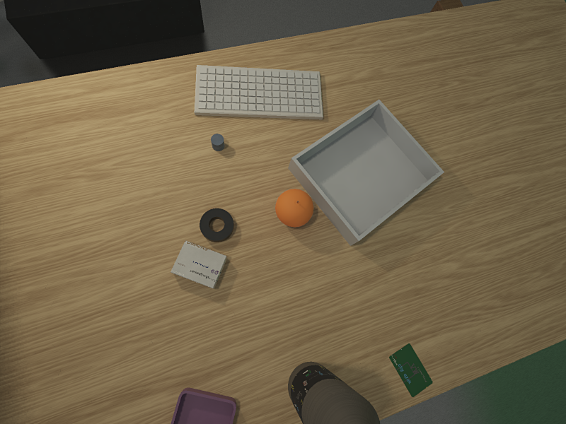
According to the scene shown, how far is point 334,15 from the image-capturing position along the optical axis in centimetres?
186.4

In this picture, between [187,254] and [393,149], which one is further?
[393,149]

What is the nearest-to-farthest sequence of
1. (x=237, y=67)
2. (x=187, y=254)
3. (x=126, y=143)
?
(x=187, y=254), (x=126, y=143), (x=237, y=67)

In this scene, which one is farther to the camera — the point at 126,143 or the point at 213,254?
the point at 126,143

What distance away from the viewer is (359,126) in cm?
79.4

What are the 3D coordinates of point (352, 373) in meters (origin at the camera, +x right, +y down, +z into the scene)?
(0.137, 0.318, 0.641)

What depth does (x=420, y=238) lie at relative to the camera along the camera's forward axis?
2.414ft

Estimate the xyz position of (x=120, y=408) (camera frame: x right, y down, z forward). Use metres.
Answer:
(-0.289, 0.351, 0.580)

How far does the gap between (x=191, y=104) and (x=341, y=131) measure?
356 millimetres

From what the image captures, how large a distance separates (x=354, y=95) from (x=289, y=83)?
0.167 metres

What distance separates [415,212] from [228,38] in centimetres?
147.9

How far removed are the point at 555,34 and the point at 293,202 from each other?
0.982m

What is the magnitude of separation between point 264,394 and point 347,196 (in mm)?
439

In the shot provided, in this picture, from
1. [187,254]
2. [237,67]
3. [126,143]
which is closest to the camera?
[187,254]

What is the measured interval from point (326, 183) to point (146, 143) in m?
0.411

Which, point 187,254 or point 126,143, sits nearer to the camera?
point 187,254

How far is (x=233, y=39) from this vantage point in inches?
68.49

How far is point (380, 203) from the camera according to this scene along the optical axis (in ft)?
2.442

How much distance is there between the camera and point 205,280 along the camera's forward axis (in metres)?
0.630

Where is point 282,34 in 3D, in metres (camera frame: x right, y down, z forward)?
(-0.002, -0.976, 1.786)

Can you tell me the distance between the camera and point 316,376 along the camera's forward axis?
20.36 inches

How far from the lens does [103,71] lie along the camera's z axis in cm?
75.9

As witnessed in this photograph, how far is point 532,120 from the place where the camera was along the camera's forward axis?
86.5cm
